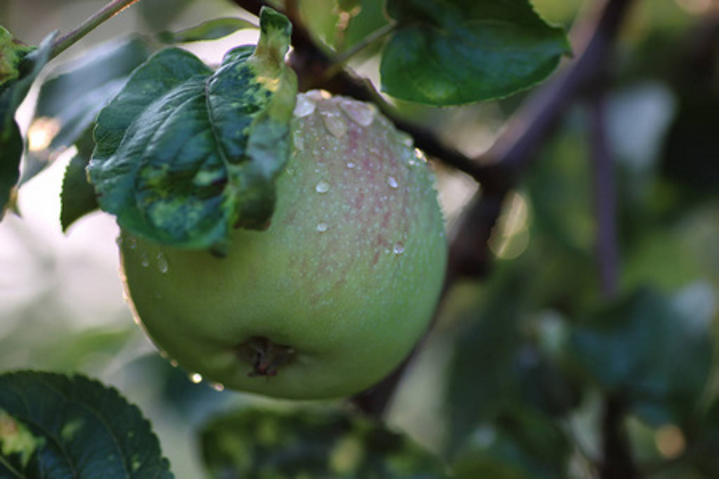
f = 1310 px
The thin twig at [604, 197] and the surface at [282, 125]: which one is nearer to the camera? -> The surface at [282, 125].
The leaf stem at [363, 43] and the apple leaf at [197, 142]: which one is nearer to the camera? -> The apple leaf.
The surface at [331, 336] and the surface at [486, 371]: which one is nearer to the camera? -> The surface at [331, 336].
